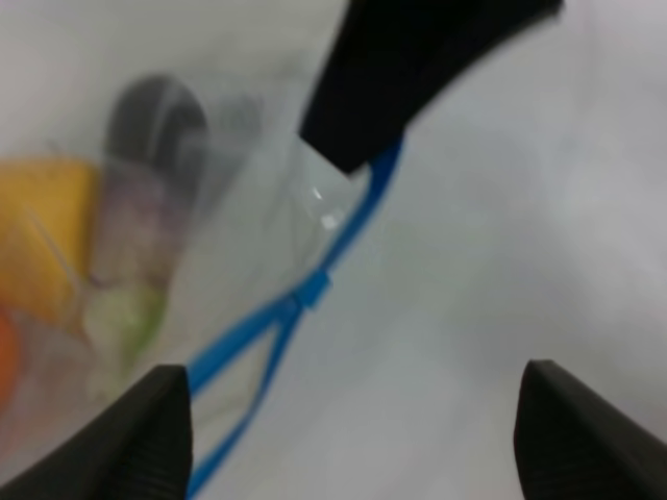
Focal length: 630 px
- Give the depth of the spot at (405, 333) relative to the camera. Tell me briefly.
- 279 millimetres, roughly.
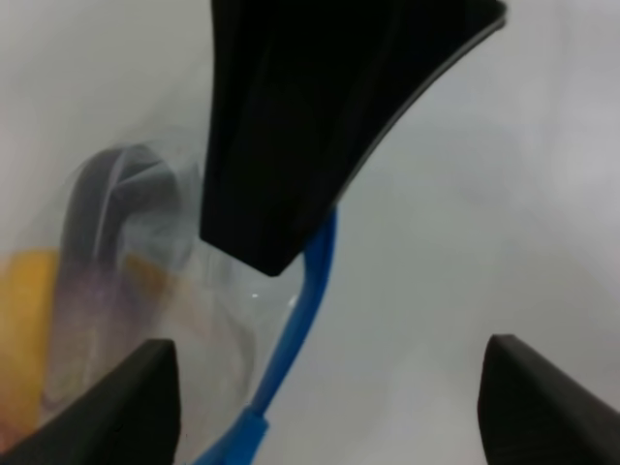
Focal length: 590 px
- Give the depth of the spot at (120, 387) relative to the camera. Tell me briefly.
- 94 millimetres, roughly.
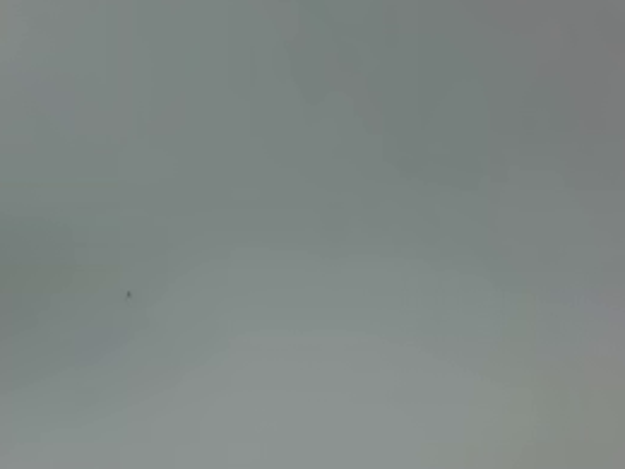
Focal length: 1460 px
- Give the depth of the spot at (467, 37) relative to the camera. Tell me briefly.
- 351 millimetres, roughly.
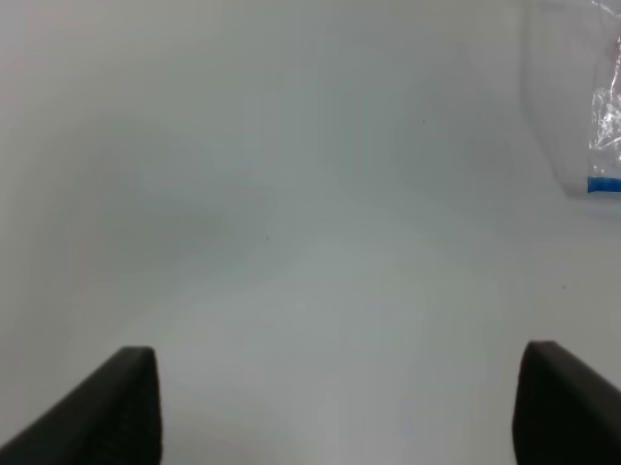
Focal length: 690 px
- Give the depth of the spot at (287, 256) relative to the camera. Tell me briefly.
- 297 millimetres, roughly.
